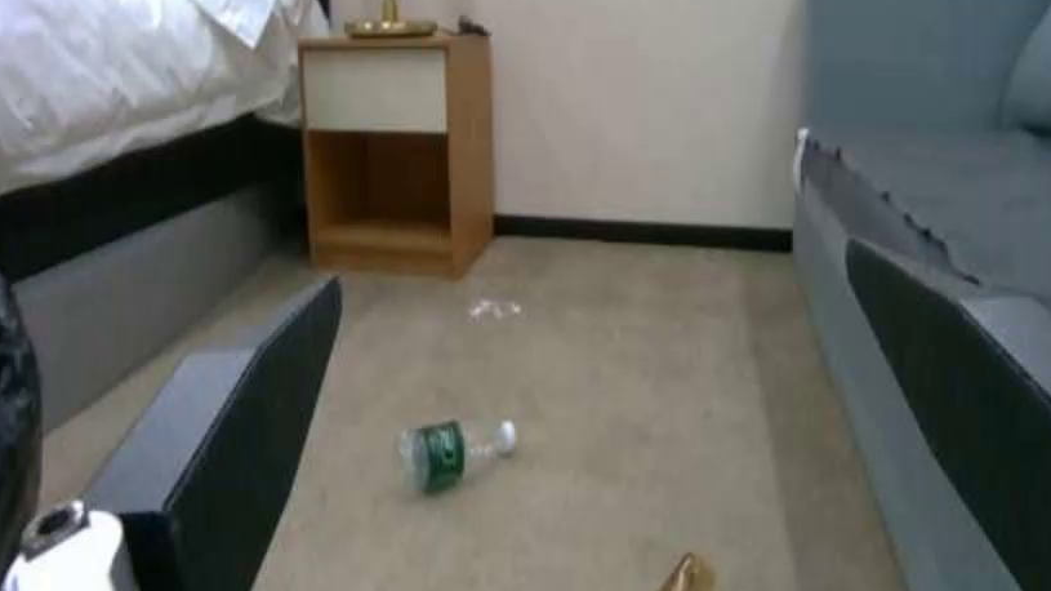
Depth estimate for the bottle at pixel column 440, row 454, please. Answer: 0.851 metres.
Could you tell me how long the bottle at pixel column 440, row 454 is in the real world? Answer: 0.166 metres.
